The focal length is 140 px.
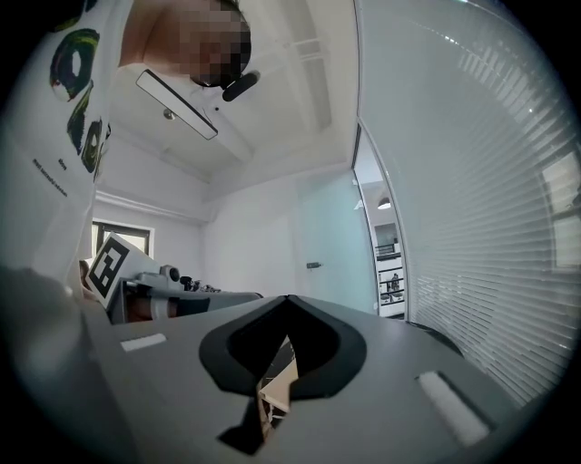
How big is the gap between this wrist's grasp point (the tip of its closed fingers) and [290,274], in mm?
1938

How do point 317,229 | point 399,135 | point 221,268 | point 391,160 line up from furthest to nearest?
point 221,268
point 317,229
point 391,160
point 399,135

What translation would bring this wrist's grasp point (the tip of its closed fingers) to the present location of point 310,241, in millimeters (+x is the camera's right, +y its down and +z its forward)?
(291, 128, 1828)

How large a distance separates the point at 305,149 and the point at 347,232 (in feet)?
5.21

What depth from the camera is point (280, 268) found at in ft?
6.57

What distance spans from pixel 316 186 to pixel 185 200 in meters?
2.54

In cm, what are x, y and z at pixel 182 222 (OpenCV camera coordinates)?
(-216.4, -12.8, 233.7)

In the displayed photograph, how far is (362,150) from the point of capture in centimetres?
145.7

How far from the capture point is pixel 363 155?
60.69 inches

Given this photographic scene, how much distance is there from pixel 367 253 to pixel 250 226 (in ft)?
6.09

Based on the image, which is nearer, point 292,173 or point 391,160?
point 391,160

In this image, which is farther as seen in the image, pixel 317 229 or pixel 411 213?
pixel 317 229

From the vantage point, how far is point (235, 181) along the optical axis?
8.467 ft

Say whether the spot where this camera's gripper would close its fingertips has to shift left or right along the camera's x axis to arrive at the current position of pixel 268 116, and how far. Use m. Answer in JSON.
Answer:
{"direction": "left", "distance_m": 0.383}

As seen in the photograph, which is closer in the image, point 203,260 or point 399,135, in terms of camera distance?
point 399,135

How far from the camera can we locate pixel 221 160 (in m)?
2.62

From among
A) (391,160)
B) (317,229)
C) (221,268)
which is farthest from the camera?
(221,268)

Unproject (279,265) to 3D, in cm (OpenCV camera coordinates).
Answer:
(-17.8, 54.7, 202.0)

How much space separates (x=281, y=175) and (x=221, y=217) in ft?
4.69

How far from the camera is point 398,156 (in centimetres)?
65.2

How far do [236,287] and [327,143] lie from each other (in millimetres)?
2962

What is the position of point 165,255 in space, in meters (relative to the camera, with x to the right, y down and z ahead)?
(-2.222, 0.468, 1.915)

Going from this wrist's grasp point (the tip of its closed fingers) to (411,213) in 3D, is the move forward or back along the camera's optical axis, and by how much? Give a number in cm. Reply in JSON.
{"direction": "forward", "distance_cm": 55.6}

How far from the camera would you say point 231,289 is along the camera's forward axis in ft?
7.27

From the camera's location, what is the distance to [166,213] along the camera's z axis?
1.84 meters

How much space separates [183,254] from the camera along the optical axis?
2.24 meters

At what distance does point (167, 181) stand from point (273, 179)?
6.798 feet
